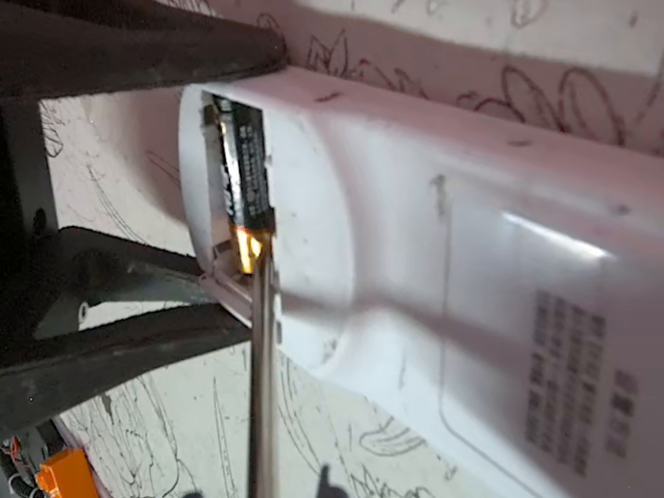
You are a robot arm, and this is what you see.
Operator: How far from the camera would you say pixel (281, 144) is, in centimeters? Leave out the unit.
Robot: 12
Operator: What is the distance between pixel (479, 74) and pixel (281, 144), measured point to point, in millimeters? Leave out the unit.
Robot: 36
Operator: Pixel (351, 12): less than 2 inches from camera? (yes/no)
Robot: No.
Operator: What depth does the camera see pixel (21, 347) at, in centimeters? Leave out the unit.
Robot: 15
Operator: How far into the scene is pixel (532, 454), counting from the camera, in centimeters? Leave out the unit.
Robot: 10
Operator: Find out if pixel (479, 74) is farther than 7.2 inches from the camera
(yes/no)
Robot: No.
